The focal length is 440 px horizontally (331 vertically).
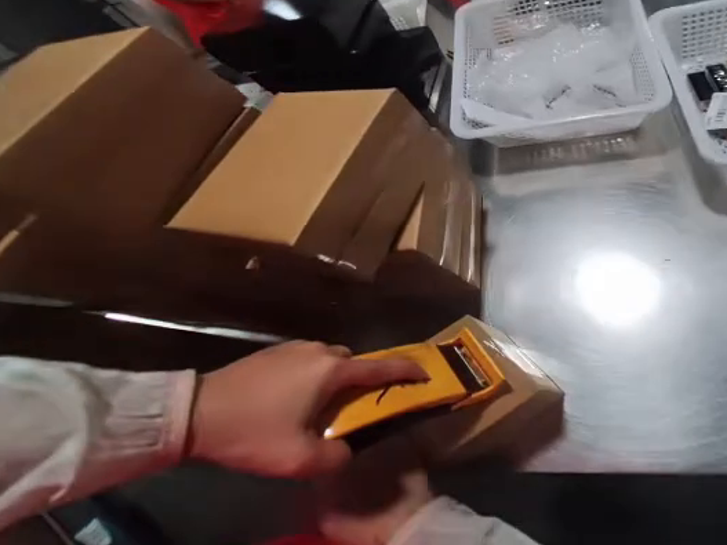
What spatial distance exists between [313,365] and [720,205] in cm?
53.7

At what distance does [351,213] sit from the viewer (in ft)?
1.25

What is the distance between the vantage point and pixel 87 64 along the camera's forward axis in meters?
0.36

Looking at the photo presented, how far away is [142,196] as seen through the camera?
0.44 m

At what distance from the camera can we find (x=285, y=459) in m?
0.29

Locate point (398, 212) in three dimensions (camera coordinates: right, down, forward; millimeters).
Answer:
(30, -73, 410)

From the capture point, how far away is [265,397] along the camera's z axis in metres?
0.29

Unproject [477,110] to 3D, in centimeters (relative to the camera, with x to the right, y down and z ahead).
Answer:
(15.9, -31.3, 58.9)

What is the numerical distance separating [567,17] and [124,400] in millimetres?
849

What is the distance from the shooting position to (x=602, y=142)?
1.888ft

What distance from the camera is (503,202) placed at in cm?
64.0

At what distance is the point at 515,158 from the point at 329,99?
39.2cm

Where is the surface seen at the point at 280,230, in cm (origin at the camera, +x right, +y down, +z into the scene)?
(-5.5, -4.0, 33.3)

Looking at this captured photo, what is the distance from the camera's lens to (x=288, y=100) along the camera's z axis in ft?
1.40

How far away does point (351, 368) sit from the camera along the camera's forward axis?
0.31 m
